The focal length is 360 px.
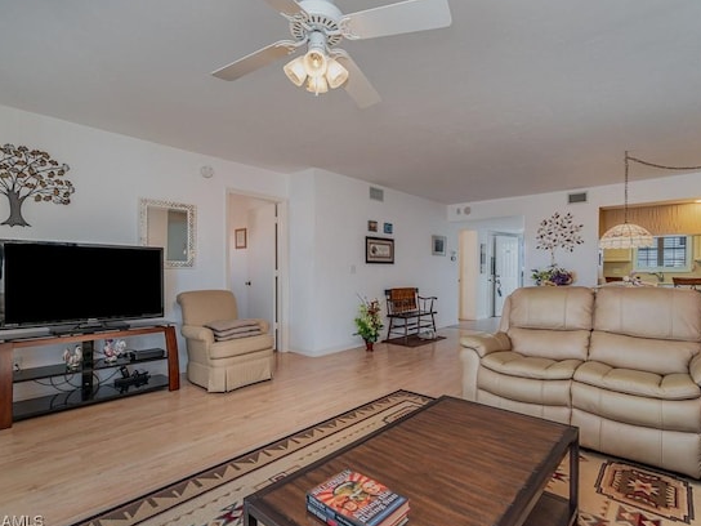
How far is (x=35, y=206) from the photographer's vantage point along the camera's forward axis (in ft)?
11.0

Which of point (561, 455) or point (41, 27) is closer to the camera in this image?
point (561, 455)

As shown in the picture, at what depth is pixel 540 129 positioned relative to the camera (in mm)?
3415

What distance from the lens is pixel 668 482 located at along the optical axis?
1931 millimetres

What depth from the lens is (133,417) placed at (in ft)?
9.72

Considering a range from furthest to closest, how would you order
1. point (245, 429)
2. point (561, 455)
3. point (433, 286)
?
point (433, 286) → point (245, 429) → point (561, 455)

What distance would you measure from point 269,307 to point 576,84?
14.7 feet

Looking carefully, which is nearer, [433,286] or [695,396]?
[695,396]

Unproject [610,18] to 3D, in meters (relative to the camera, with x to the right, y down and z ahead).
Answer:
(1.39, -1.31, 1.88)

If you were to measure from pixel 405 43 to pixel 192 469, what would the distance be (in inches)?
111

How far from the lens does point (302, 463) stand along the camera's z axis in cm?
220

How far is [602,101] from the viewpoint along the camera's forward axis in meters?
2.80

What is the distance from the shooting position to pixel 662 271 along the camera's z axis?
6.13m

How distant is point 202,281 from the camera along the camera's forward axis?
4.39 m

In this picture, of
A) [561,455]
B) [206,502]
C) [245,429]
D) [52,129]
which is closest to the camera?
[561,455]

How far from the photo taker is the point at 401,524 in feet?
3.55

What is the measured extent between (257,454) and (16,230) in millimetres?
2884

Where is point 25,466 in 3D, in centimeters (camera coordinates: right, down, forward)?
(-195, 122, 227)

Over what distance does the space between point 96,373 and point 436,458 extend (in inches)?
143

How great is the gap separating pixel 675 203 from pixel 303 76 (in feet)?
20.6

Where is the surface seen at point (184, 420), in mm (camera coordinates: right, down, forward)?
(-1275, 1223, 2872)

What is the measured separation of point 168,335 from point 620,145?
16.6ft

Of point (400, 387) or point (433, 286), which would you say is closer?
point (400, 387)
